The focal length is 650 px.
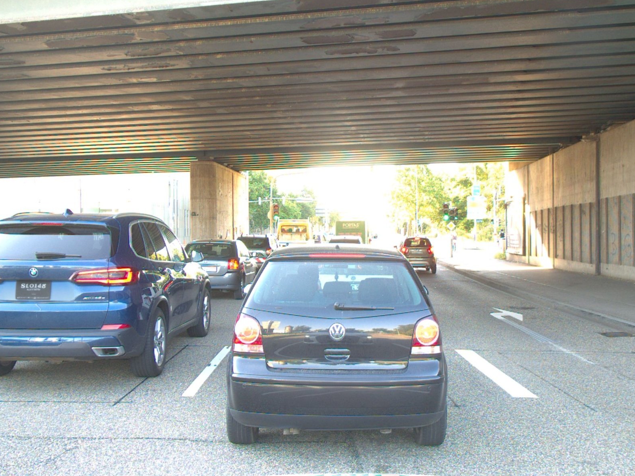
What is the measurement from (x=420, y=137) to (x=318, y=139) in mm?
4040

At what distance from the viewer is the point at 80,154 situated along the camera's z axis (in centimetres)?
2931

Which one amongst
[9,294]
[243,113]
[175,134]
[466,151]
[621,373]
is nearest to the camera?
[9,294]

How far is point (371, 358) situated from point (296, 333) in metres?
0.53

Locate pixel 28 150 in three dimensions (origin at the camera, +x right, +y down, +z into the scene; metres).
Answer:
(-12.26, -3.57, 27.70)

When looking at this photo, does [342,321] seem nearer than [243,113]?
Yes

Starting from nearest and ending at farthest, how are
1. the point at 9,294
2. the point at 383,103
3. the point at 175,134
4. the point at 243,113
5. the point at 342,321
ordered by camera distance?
the point at 342,321 → the point at 9,294 → the point at 383,103 → the point at 243,113 → the point at 175,134

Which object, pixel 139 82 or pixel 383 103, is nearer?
pixel 139 82

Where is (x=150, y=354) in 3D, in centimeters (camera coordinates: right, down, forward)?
(-174, 115, 677)

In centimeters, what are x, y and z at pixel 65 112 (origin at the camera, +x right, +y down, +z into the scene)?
(-740, -352, 1913)

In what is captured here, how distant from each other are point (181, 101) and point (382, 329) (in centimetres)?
1515

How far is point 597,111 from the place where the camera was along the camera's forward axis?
19892 mm

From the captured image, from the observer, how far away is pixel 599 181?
21527mm

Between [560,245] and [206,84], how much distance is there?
16.6m

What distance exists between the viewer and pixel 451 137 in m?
25.6

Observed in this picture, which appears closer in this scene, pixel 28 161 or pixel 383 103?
pixel 383 103

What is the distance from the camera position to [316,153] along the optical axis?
3065 centimetres

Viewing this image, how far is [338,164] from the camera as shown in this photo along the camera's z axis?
117ft

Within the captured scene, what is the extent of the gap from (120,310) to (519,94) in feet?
45.7

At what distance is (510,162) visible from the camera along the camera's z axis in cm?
3559

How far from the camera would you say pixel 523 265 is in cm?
2906

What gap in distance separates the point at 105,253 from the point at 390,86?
36.9 feet

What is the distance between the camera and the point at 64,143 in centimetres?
2530
